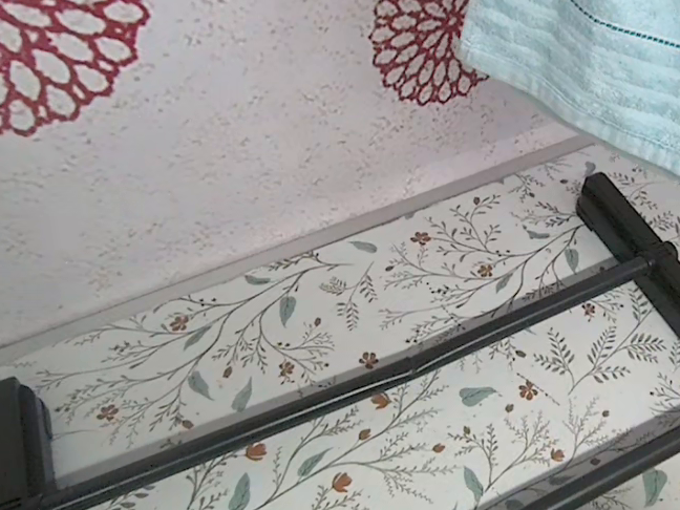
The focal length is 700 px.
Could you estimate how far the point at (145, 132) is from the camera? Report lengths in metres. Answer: 0.652 m from the camera.
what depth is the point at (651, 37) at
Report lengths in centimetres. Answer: Close to 38.1 cm.
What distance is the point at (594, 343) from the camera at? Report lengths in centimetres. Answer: Depth: 60.1 cm.
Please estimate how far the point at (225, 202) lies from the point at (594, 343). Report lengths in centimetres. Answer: ~37.3 cm
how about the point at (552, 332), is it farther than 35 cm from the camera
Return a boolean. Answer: True
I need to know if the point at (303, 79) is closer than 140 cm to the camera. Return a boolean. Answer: True
